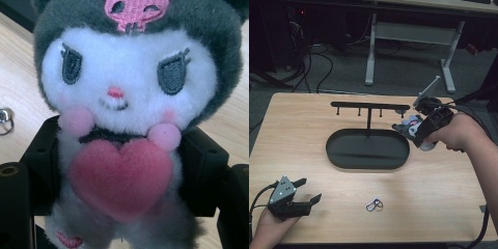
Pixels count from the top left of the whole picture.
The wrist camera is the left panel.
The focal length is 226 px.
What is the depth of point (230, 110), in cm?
27.9
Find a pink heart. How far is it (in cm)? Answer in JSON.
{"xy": [118, 173], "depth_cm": 7.2}
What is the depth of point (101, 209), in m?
0.075
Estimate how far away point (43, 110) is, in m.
0.299
